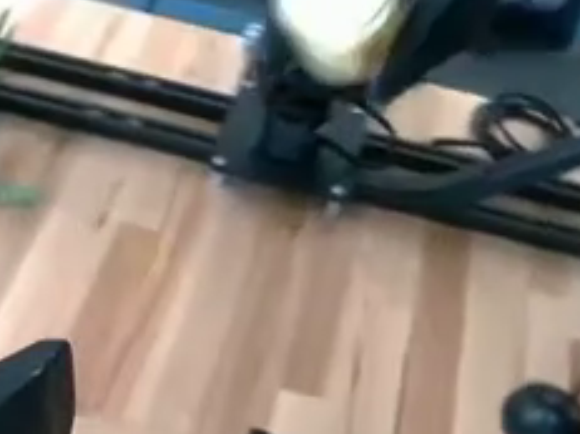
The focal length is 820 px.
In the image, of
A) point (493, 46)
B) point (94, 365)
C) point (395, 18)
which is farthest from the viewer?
point (94, 365)

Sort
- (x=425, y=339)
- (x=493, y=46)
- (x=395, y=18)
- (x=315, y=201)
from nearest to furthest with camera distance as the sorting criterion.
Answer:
(x=395, y=18)
(x=493, y=46)
(x=425, y=339)
(x=315, y=201)

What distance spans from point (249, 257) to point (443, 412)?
201 millimetres

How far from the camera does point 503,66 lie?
2.244 meters

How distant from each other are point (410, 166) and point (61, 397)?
0.675 m

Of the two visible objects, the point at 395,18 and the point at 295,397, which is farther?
the point at 295,397

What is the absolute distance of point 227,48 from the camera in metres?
0.842

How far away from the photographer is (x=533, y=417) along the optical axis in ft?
1.962

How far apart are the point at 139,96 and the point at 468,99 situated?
33.4 cm

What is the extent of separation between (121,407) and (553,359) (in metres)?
0.344

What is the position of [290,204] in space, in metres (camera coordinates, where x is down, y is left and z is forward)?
(-0.011, 0.000, 0.726)

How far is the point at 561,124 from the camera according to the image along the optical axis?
0.815 m

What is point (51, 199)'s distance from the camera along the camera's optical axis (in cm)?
69.3

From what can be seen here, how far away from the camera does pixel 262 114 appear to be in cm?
73.2

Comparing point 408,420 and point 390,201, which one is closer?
point 408,420

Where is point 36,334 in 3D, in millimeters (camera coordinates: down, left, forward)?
(89, 191, 606)

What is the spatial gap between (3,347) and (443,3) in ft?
1.361

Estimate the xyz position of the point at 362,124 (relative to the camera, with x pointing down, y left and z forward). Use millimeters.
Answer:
(-85, -67, 757)

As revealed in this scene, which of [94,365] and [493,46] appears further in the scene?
[94,365]

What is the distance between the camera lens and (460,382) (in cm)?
63.1

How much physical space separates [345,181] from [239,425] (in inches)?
9.47

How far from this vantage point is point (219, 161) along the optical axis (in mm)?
718

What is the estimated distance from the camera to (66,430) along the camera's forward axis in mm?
104
